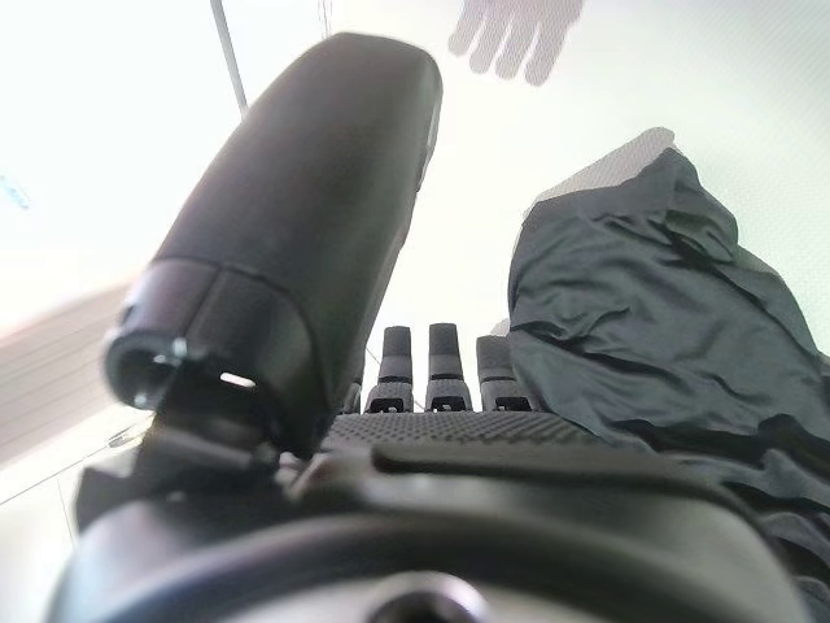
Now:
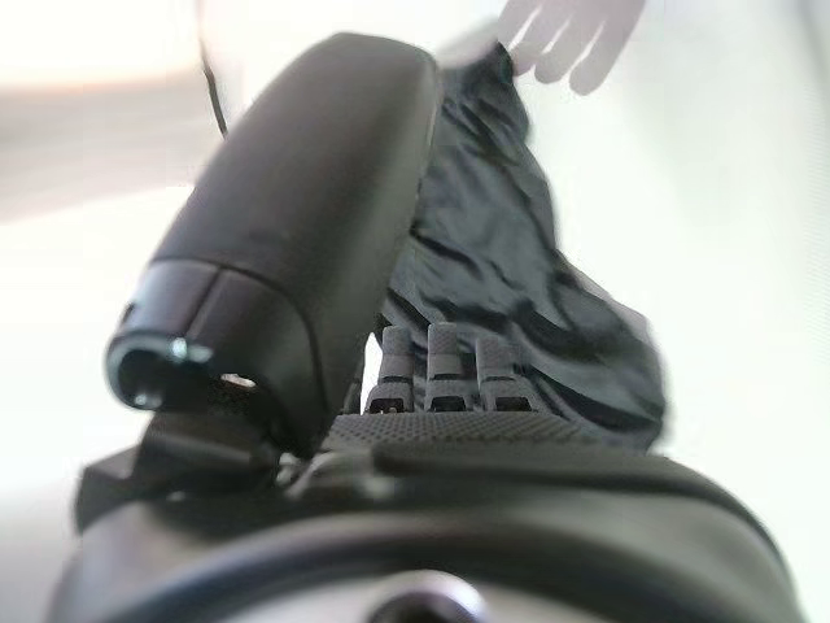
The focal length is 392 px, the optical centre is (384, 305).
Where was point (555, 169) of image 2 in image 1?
[776, 258]
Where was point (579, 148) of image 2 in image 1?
[803, 231]
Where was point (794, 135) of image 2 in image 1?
out of view
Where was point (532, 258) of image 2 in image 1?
[778, 366]
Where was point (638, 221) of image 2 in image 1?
out of view
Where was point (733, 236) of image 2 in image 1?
out of view
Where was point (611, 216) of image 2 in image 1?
out of view
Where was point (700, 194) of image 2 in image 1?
out of view
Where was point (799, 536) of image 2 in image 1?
out of view
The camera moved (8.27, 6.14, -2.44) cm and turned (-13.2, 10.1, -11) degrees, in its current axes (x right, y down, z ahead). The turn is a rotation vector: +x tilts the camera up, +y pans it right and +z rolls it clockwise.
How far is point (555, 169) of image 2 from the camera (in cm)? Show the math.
In image 1: (776, 258)
Lens distortion: small
Without the rotation = (776, 258) rotated by (13.2, -10.1, 11) degrees = (676, 239)
Parallax in x = 676 - 555 = 121 px
Pixels from centre = 676 - 384 = 292 px
Depth = (focal length * move right - pixels from centre * move ahead) / parallax = (392 * 8.27 - 292 * (-2.44)) / 121 = (3241.84 - (-712.48)) / 121 = 3954.32 / 121 = 32.7 cm
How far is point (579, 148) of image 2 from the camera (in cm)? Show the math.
In image 1: (803, 231)
Lens distortion: small
Without the rotation = (803, 231) rotated by (13.2, -10.1, 11) degrees = (705, 220)
Parallax in x = 705 - 579 = 126 px
Pixels from centre = 705 - 384 = 321 px
Depth = (focal length * move right - pixels from centre * move ahead) / parallax = (392 * 8.27 - 321 * (-2.44)) / 126 = (3241.84 - (-783.24)) / 126 = 4025.08 / 126 = 31.9 cm
